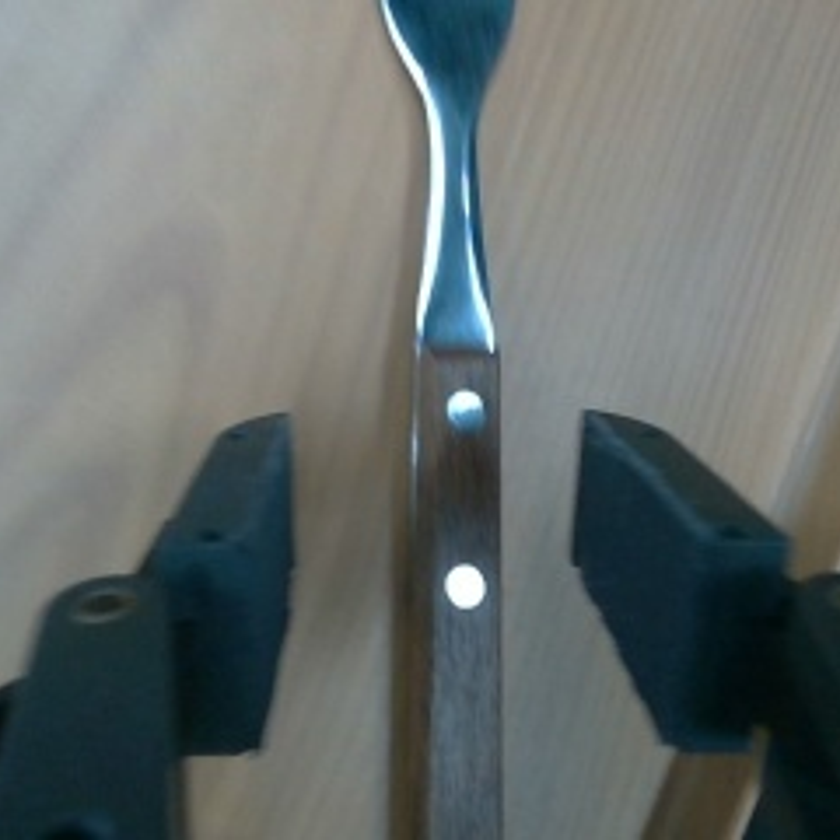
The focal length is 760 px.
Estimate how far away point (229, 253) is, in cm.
12.0
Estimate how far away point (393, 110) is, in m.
0.124
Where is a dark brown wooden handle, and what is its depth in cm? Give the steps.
Position in the image: (449, 691)
Endpoints: (400, 595), (498, 595)
Size in the image = 498 - 400 = 98 px
True size ≈ 1.3 cm
Depth = focal length × true size / size in the image = 760 × 1.3 / 98 = 10.1 cm
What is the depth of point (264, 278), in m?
0.121
